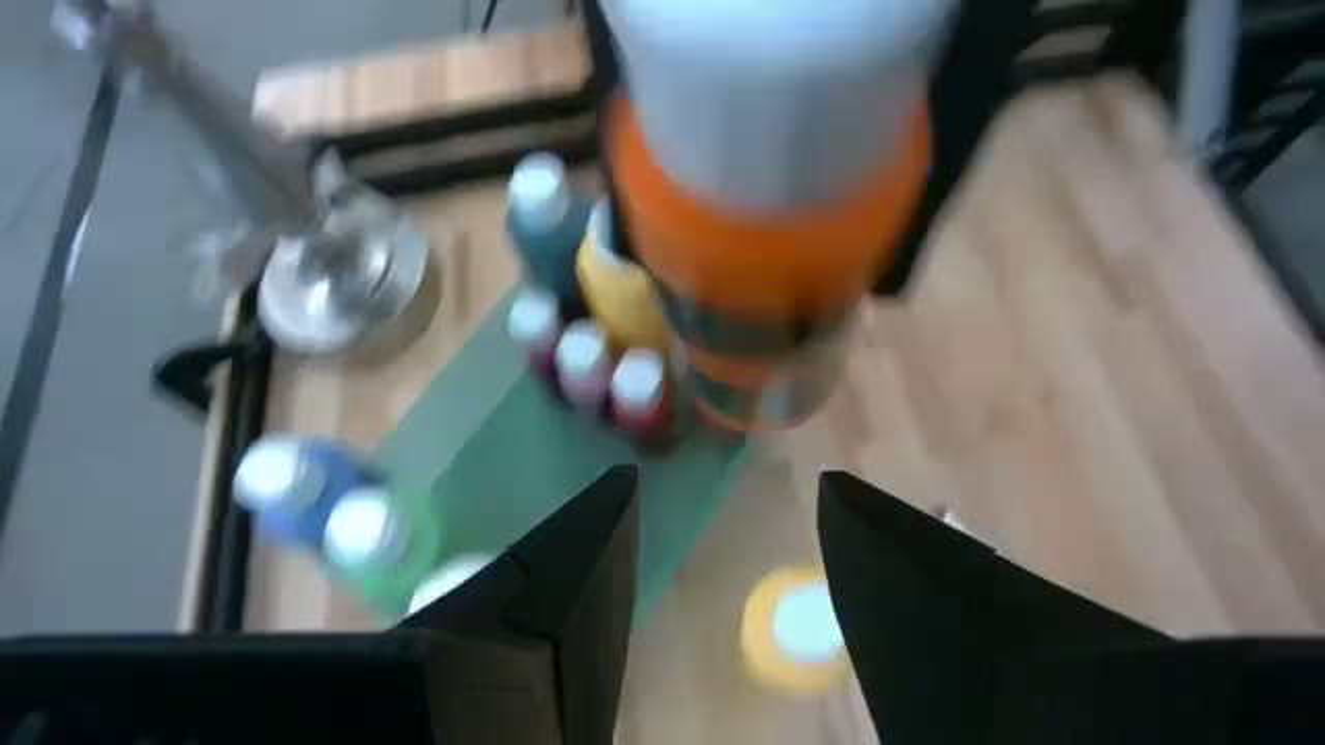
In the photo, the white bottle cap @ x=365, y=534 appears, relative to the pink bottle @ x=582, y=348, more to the left.
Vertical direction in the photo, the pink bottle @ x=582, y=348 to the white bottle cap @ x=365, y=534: down.
